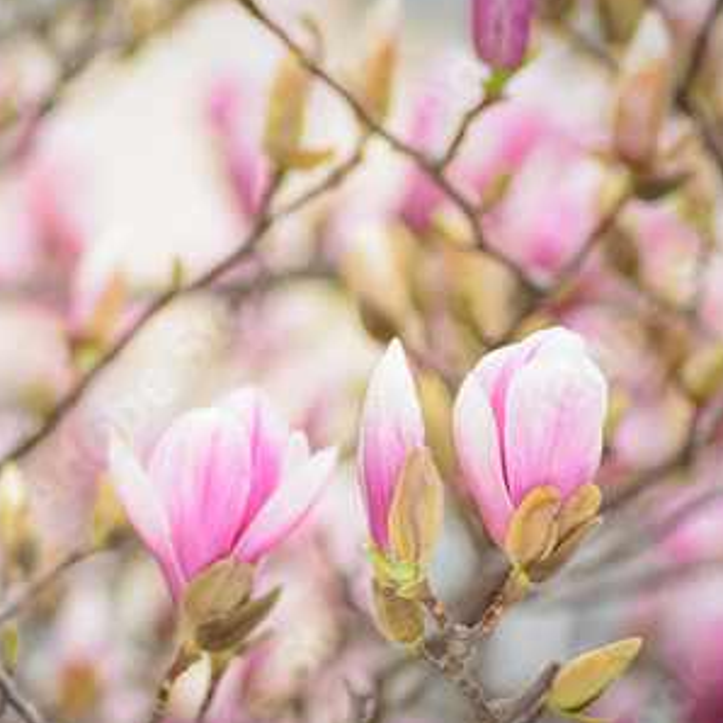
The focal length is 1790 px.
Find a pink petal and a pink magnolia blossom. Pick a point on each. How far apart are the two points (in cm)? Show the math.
Pink petal: pixel (386, 437), depth ≈ 53.4 cm
Pink magnolia blossom: pixel (219, 486), depth ≈ 54.5 cm
Difference in the image plane ≈ 5.2 cm
Depth difference = 54.5 - 53.4 = 1.1 cm
Total distance = √(difference in the image plane² + depth difference²) = √(5.2² + 1.1²) = 5.3 cm
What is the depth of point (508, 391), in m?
0.522
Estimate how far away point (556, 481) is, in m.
0.526
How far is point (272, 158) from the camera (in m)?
0.704
